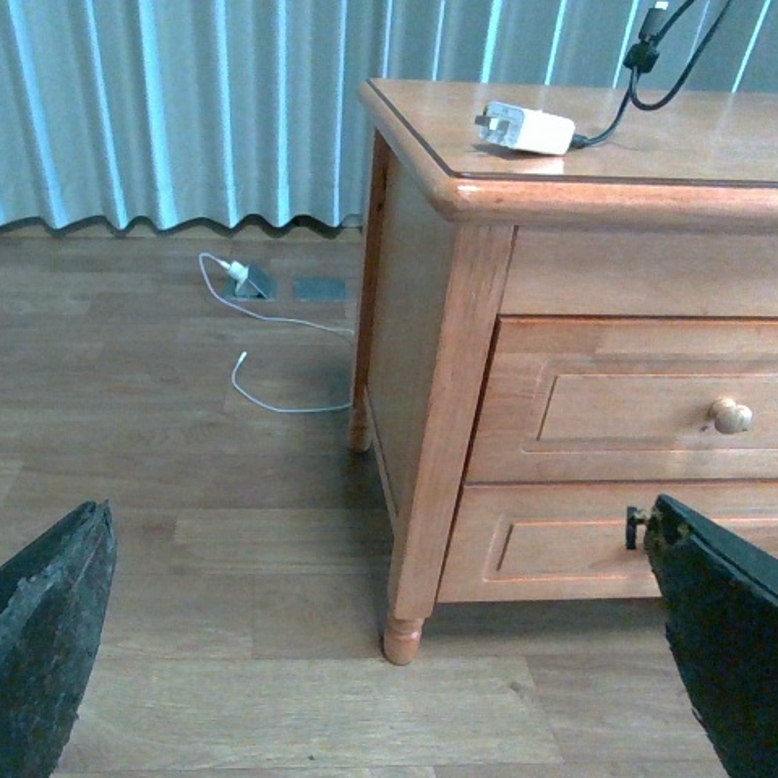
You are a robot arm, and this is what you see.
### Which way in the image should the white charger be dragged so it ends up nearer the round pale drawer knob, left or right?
right

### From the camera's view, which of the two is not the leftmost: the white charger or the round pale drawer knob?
the round pale drawer knob

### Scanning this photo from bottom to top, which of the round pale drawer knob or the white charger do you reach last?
the white charger

